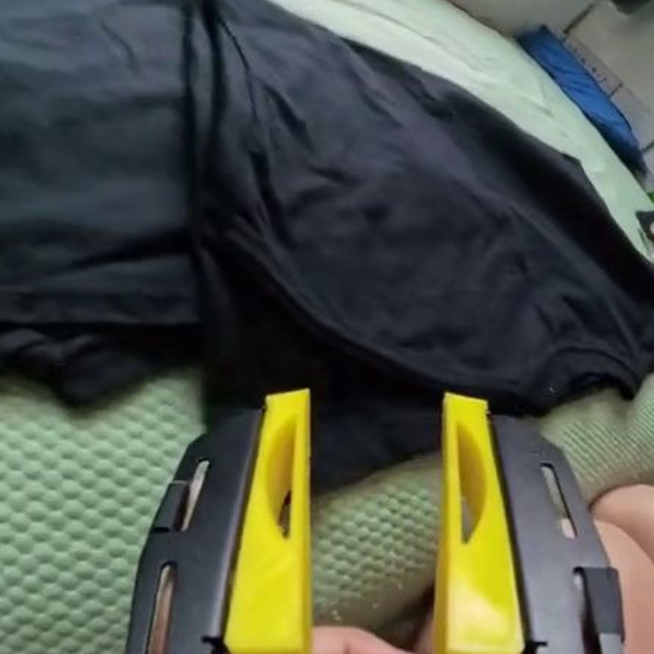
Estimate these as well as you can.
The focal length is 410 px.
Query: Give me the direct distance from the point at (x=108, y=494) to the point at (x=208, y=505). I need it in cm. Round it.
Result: Roughly 9cm.
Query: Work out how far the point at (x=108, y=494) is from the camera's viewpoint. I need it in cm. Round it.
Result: Its depth is about 14cm.
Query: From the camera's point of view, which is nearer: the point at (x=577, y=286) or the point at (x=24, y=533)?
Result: The point at (x=24, y=533) is nearer.
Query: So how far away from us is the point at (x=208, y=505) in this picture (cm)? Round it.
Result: The camera is 8cm from the point at (x=208, y=505).
